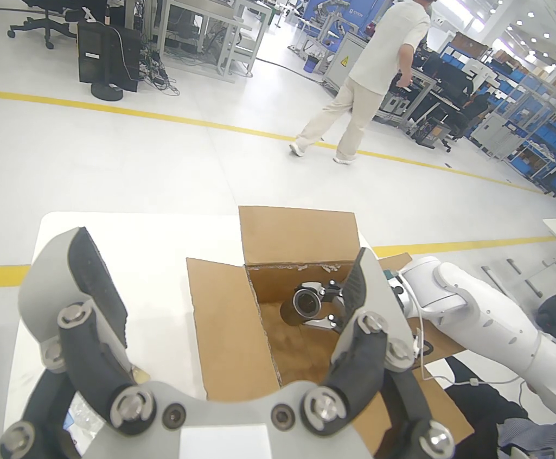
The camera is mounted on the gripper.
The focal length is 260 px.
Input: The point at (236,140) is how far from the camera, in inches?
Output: 92.1
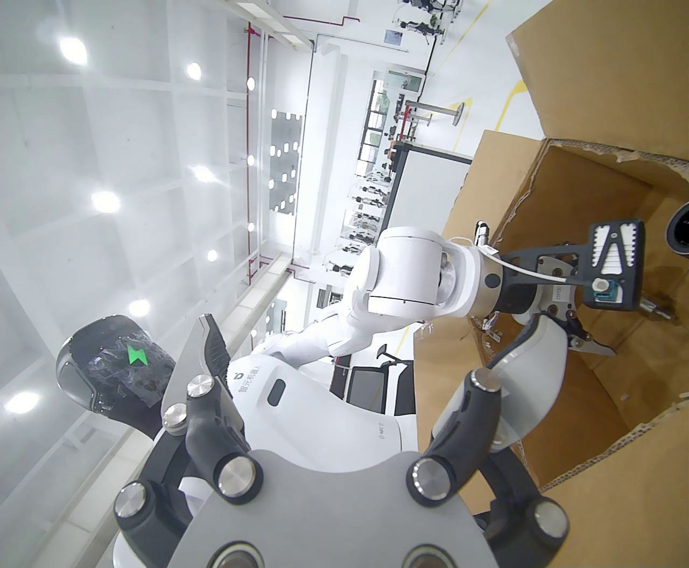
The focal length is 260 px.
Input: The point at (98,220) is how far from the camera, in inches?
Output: 123.4
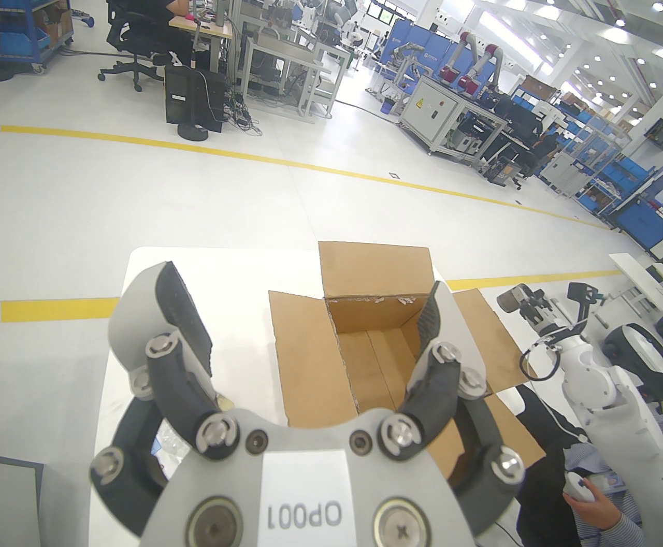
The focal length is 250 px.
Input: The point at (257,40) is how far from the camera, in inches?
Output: 100.1
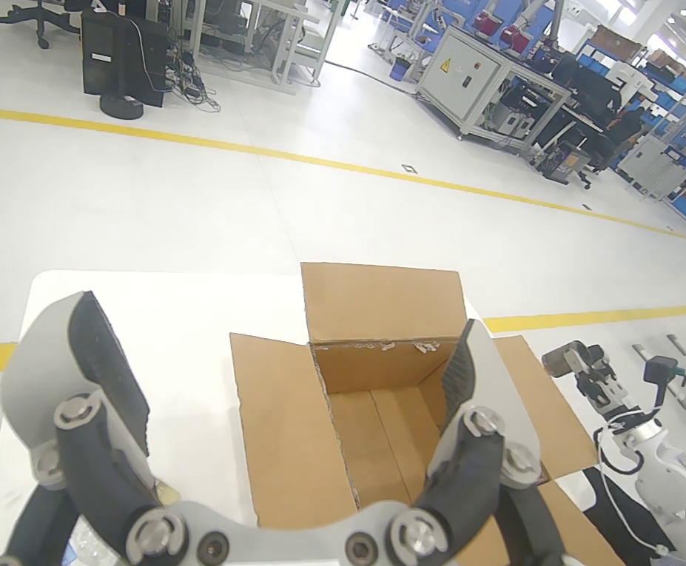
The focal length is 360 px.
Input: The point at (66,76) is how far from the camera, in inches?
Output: 80.3
